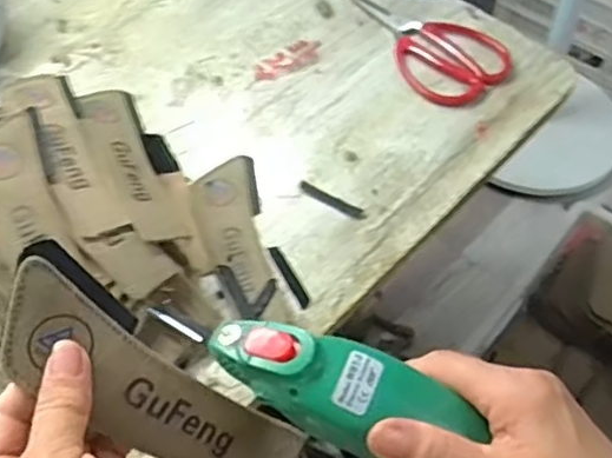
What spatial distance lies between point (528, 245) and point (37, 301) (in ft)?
3.191

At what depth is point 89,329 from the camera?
0.312 meters

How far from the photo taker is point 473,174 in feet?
1.842

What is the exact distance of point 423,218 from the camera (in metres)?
0.538

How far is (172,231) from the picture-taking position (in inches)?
18.88

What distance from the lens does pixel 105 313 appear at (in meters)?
0.315

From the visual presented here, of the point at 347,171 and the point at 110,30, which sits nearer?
the point at 347,171

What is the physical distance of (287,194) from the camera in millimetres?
556

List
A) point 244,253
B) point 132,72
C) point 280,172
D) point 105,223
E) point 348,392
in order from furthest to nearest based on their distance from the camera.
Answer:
point 132,72 > point 280,172 > point 244,253 > point 105,223 > point 348,392

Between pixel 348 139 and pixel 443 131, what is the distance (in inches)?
3.27

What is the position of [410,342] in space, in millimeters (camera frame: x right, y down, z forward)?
(162, 174, 1073)

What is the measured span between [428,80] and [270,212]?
0.205m

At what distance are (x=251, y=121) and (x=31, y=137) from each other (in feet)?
0.639

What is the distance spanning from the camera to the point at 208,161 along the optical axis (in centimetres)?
58.3

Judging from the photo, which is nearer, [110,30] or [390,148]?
[390,148]

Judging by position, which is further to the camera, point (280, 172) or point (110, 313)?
point (280, 172)

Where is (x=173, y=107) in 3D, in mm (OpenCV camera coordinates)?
(-114, -106, 619)

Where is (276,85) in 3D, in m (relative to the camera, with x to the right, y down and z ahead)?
(-0.026, -0.130, 0.633)

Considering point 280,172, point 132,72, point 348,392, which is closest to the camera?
point 348,392

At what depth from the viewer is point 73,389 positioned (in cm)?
29.6

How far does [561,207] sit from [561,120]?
0.686 feet

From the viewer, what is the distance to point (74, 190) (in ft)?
1.523

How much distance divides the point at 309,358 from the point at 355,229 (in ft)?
0.810
